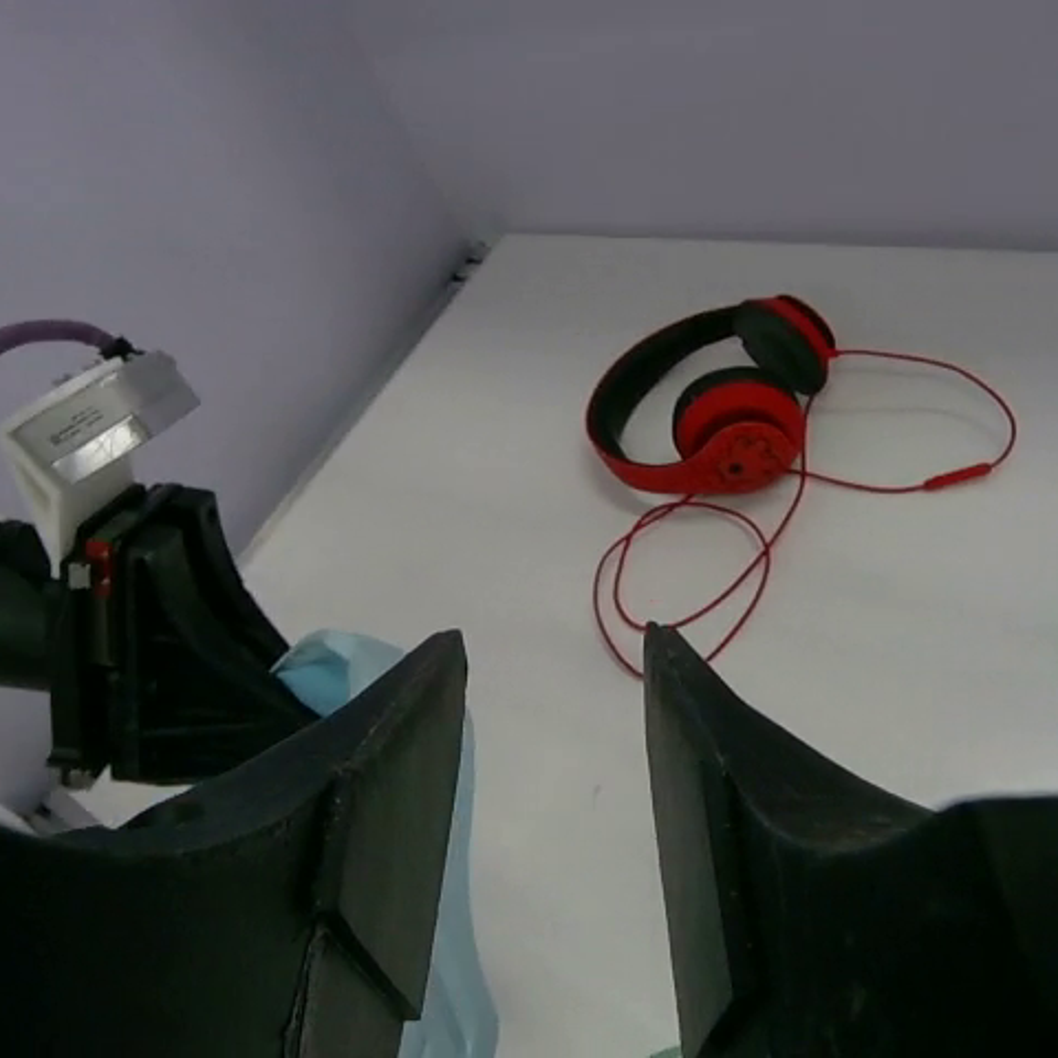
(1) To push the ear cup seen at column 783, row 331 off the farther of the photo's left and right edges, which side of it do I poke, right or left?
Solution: Right
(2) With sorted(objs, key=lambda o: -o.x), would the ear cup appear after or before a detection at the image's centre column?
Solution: Before
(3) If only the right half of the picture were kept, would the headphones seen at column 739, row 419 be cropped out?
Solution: No
